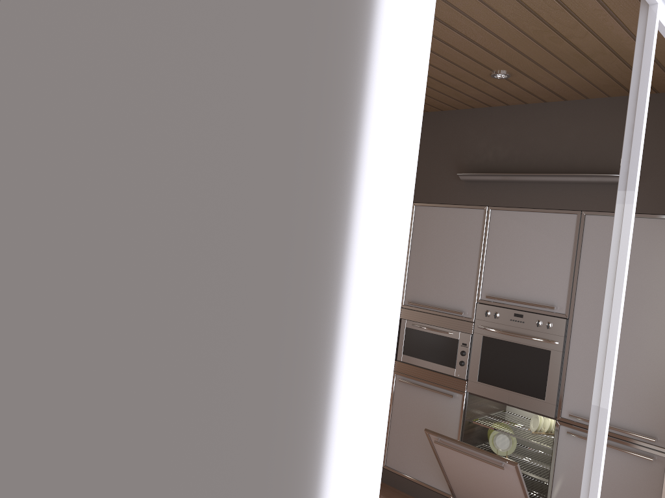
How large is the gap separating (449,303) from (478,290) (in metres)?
0.24

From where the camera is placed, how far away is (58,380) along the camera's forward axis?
1.57 feet

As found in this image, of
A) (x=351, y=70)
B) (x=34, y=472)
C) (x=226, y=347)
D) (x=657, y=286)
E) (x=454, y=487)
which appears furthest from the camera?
(x=454, y=487)

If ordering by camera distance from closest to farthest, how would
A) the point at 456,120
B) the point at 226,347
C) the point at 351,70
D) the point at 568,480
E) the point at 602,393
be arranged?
the point at 226,347 → the point at 351,70 → the point at 602,393 → the point at 568,480 → the point at 456,120

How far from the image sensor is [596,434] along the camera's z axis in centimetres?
163

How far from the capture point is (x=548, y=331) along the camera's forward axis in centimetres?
342

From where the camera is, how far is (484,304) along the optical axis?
3.72 metres

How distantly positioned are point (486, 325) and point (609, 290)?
6.90 feet

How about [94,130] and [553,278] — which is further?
[553,278]

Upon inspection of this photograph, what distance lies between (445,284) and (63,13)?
3.65 meters

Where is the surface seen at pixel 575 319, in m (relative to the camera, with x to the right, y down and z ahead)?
(1.40, 0.41, 3.33)

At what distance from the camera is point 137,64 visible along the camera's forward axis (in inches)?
19.7

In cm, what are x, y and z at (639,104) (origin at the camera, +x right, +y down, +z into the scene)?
(86, -40, 161)

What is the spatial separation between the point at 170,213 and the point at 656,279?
124 inches

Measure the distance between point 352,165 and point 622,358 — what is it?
2.97 m

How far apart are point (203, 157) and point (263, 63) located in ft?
0.41

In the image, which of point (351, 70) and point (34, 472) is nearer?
point (34, 472)

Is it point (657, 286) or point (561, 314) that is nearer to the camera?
point (657, 286)

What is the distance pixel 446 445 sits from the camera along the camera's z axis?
3.35 m

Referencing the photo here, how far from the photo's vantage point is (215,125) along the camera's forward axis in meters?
0.56

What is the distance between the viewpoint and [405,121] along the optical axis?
83 centimetres

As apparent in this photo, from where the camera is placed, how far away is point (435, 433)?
3401 mm

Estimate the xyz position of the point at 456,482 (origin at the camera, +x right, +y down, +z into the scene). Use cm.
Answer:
(78, 147, 363)
